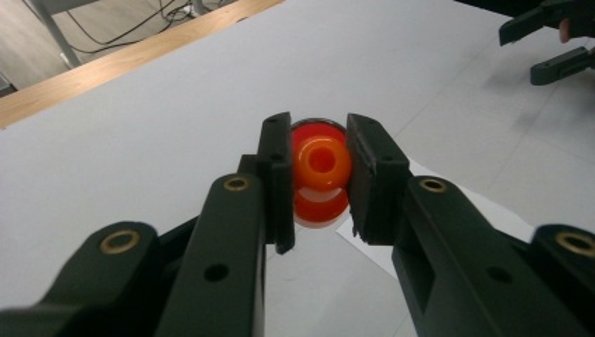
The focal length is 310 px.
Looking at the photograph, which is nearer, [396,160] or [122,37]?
[396,160]

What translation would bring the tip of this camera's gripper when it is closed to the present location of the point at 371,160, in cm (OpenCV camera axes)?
(1.6, 0.2, -2.1)

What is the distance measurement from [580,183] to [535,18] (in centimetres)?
17.8

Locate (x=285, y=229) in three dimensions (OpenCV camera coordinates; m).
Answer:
(-0.003, 0.018, 0.088)

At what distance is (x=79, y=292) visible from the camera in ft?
0.159

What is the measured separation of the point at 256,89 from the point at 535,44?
378 millimetres

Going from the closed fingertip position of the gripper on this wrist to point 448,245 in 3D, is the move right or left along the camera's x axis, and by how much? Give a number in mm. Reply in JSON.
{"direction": "right", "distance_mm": 24}

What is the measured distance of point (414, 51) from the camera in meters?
0.394

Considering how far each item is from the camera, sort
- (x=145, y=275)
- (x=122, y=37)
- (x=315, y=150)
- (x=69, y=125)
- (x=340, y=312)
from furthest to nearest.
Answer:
(x=122, y=37) → (x=69, y=125) → (x=340, y=312) → (x=315, y=150) → (x=145, y=275)

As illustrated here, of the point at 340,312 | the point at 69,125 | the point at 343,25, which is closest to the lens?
the point at 340,312

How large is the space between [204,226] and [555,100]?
1.350 ft

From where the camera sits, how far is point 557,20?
313 millimetres

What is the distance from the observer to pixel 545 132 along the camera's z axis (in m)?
0.299

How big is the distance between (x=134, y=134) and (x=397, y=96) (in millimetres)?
278

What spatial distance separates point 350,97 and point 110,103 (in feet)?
0.855

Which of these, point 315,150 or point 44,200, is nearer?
point 315,150

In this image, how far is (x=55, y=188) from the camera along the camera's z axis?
0.839 ft

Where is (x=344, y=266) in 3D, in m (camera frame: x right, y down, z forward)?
(0.033, 0.069, 0.214)

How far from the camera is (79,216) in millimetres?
239

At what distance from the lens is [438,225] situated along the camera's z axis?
64 mm

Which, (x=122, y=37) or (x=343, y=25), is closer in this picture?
(x=343, y=25)

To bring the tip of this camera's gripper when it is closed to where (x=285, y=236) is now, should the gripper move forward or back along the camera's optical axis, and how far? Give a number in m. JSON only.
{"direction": "back", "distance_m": 0.019}

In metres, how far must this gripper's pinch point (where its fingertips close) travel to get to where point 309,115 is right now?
0.213

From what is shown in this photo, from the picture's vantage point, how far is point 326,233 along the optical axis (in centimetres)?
23.1

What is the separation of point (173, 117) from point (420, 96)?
0.266m

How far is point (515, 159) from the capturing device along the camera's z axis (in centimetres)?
27.7

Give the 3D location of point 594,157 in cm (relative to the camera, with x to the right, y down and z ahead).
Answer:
(27.3, -1.0, 27.8)
